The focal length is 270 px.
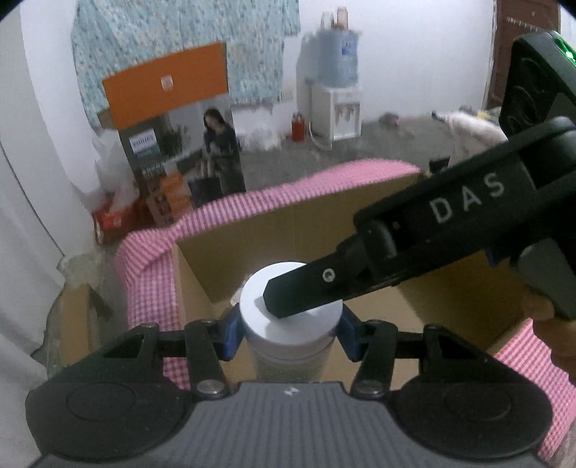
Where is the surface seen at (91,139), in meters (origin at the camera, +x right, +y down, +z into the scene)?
(-1.197, -0.641, 1.195)

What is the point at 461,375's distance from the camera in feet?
0.192

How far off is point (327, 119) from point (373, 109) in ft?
1.846

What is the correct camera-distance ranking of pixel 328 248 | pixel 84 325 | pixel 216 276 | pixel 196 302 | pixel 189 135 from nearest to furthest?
pixel 196 302, pixel 216 276, pixel 328 248, pixel 84 325, pixel 189 135

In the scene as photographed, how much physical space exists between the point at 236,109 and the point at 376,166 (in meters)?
1.391

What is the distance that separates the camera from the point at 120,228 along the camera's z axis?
42.88 inches

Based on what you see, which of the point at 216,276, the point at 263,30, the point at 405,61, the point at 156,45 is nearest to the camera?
the point at 216,276

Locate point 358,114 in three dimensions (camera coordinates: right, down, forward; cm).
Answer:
(46.5, -91.0, 165.4)

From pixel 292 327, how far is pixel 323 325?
1.4 centimetres

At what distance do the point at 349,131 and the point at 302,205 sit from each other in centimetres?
168.9

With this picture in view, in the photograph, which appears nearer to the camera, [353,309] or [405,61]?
[353,309]

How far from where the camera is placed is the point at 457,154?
66.9 centimetres

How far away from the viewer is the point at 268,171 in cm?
148.9

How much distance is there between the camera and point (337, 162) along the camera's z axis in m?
1.526

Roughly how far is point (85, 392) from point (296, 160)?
161.5cm

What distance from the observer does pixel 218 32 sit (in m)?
1.189

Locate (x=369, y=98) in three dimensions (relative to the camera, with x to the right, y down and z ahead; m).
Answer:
(0.617, -1.162, 1.827)

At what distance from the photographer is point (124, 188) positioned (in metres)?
1.188

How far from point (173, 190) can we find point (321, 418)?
113.6 centimetres

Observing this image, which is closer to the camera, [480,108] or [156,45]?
[156,45]

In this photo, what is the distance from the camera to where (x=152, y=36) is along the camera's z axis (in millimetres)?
1048

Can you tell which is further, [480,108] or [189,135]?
[480,108]

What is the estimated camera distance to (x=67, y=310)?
2.153 feet
